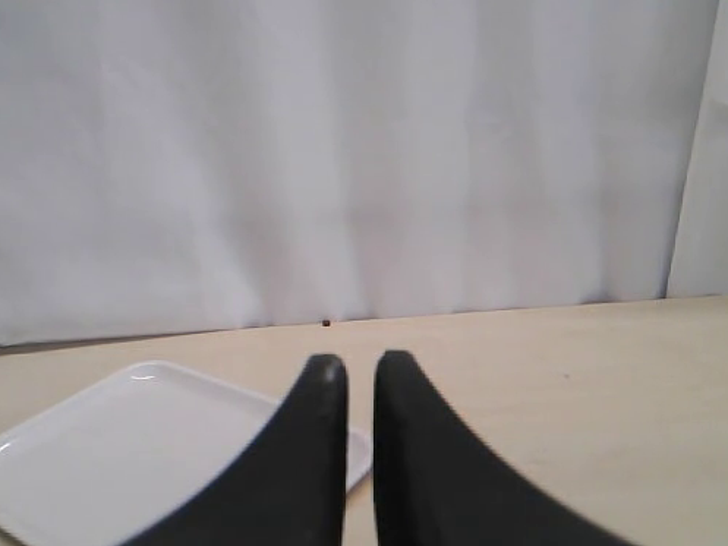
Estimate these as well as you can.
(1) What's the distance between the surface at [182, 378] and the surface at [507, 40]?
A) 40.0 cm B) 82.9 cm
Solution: A)
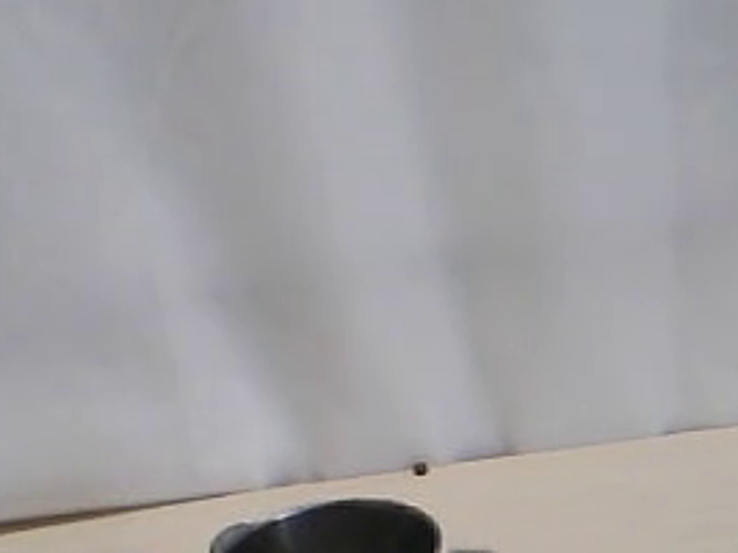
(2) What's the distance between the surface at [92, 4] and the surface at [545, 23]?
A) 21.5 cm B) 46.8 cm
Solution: A)
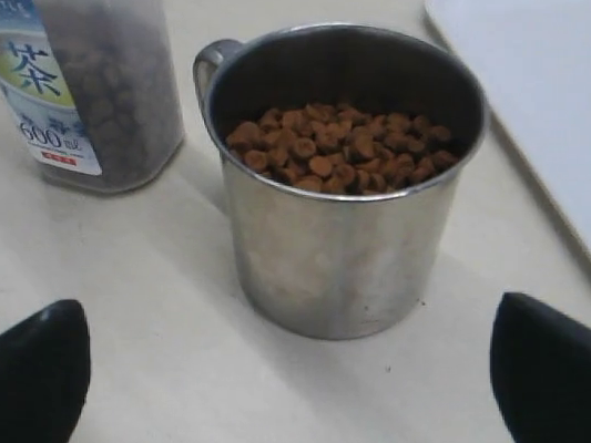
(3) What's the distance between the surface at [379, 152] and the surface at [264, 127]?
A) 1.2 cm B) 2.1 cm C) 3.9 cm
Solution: C)
